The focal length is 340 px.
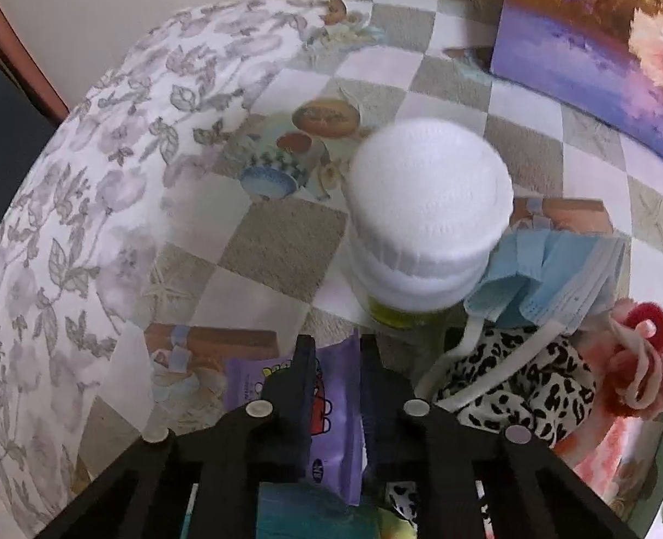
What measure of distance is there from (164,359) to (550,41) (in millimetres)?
374

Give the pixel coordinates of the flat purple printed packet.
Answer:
[333, 436]

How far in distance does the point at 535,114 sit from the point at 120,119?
40.3 cm

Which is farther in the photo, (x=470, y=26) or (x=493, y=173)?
(x=470, y=26)

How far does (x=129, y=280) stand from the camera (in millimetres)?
211

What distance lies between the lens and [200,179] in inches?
9.14

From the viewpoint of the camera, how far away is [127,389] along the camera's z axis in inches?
7.21

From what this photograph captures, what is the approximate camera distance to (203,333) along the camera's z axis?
0.626 ft

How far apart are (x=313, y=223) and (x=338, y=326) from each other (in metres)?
0.066

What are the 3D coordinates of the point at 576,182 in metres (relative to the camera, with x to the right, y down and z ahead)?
(0.180, -0.062, 0.191)

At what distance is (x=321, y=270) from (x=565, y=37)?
27.2 cm

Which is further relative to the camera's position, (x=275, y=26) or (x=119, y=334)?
(x=275, y=26)

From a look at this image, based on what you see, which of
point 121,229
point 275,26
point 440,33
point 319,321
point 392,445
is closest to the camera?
point 392,445

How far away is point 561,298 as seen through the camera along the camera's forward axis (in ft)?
0.356

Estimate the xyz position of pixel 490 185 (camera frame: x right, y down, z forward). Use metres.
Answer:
(0.047, -0.024, 0.088)

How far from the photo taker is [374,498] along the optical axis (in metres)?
0.145

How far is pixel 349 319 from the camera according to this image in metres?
0.184

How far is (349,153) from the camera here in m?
0.221
